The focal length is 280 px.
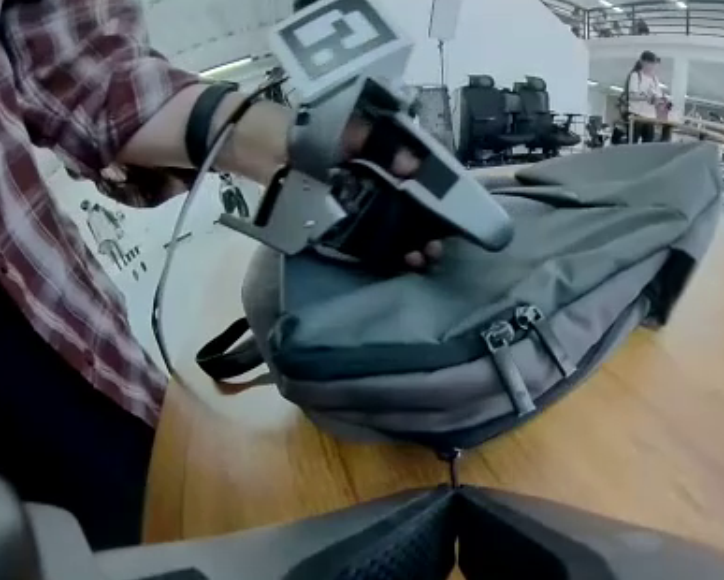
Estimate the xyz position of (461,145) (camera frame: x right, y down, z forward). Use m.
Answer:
(1.102, -1.840, 3.292)

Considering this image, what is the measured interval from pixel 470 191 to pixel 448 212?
19mm

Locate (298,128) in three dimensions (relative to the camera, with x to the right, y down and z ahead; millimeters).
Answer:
(-38, -87, 155)

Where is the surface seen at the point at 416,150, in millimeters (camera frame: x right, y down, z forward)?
(27, -82, 161)

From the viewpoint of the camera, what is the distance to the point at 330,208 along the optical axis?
0.177m

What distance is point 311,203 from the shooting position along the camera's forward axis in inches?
6.90

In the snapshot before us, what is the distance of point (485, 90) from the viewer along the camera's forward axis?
2.865 m

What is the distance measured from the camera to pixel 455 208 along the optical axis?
16.6 centimetres

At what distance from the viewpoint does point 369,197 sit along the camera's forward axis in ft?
0.610

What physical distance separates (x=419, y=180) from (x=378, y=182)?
0.085ft

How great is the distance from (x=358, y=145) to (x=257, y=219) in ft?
0.251

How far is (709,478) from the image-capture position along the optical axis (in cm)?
5.3

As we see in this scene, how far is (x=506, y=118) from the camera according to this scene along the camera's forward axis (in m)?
2.939

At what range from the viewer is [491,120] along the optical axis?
9.587 ft

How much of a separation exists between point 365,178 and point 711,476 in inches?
10.91

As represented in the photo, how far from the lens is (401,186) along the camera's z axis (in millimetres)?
166
